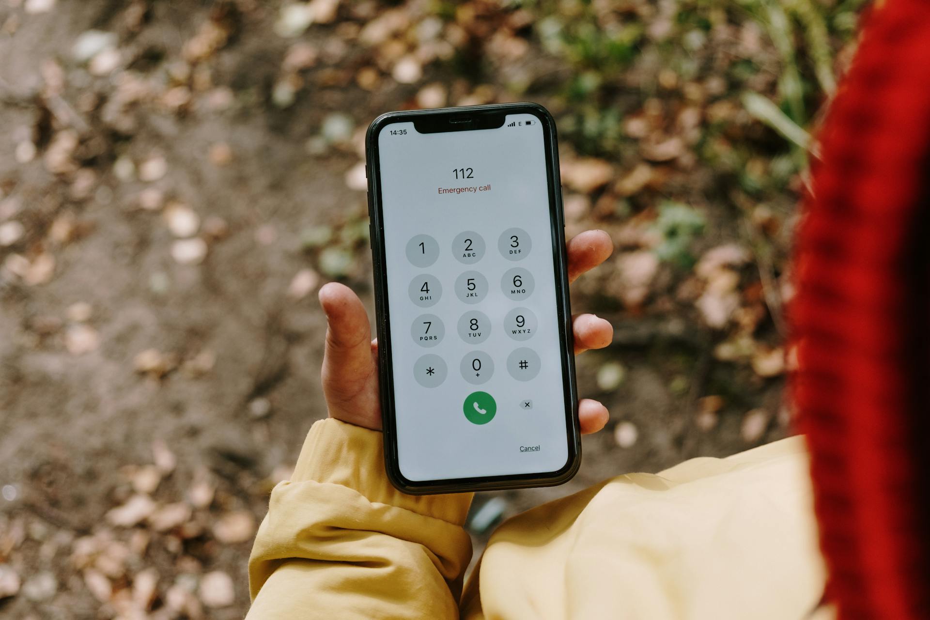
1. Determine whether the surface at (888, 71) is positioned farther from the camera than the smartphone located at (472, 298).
no
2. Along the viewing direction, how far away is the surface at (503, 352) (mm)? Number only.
345
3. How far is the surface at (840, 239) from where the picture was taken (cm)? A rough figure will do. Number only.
19
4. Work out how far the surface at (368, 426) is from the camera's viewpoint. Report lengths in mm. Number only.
347
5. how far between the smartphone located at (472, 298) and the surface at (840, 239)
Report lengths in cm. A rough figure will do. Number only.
18
